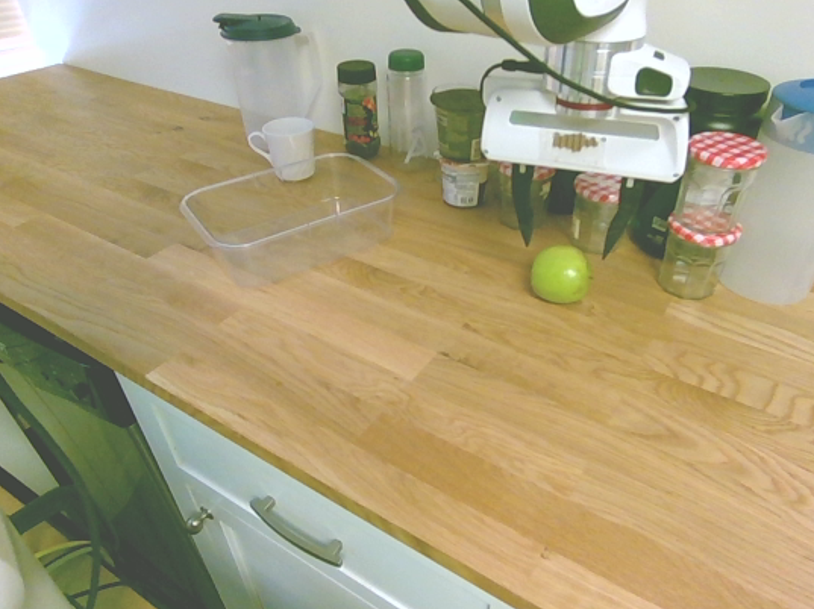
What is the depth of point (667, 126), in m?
0.532
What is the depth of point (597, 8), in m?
0.430
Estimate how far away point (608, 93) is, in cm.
51.6
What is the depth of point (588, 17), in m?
0.427
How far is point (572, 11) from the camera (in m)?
0.418
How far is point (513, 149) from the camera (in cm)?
59.8
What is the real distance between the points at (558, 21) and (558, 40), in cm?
1.9
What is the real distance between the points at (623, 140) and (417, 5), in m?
0.221
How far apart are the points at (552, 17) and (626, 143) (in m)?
0.173
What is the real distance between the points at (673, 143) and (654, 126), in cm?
2.3
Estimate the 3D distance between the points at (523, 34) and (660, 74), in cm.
13.5
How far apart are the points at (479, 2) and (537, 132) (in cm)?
16.0
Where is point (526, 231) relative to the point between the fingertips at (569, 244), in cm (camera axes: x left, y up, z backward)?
4.7, 1.5, 0.3
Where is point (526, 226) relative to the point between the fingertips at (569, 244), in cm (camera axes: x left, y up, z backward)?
4.8, 1.9, 0.6
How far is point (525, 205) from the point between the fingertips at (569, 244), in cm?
6.8
